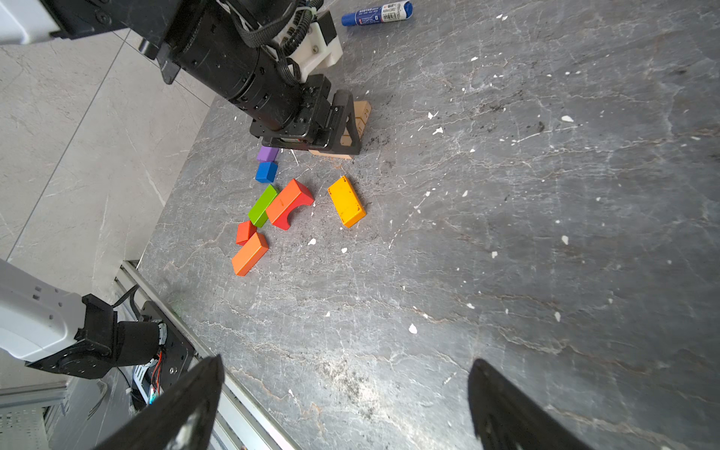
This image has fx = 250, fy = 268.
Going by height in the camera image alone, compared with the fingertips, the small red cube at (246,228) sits higher.
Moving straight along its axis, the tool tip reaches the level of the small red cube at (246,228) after 29 cm.
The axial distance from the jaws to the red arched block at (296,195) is 26 cm.
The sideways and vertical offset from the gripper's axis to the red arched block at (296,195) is 6 cm left and 3 cm down.
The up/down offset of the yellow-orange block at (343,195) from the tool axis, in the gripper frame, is 2 cm down.
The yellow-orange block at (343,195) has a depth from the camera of 31 cm.
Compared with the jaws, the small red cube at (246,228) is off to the left.
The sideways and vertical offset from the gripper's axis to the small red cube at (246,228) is 15 cm left and 9 cm down.
